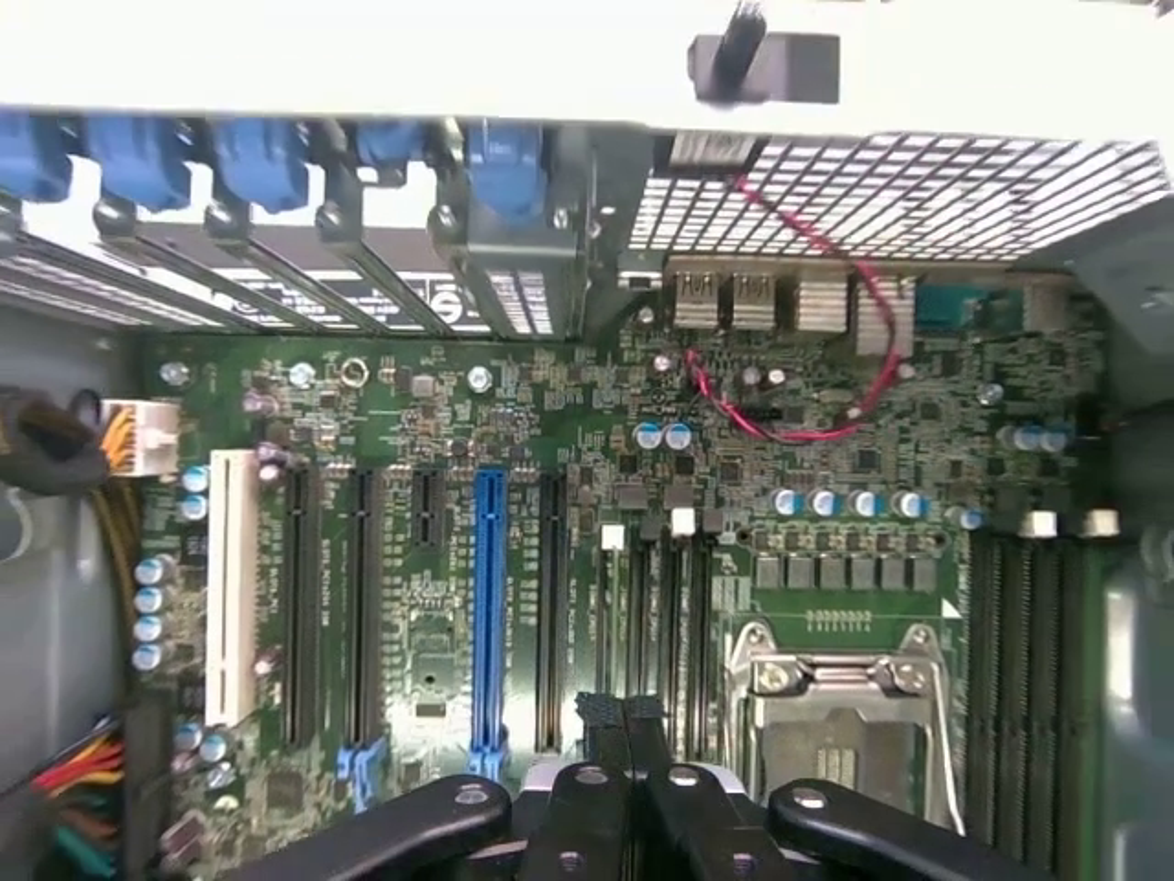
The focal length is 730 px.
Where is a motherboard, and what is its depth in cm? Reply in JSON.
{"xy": [413, 542], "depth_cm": 23.1}
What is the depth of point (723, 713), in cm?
23.6
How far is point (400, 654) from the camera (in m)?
0.238
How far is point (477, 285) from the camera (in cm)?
15.9
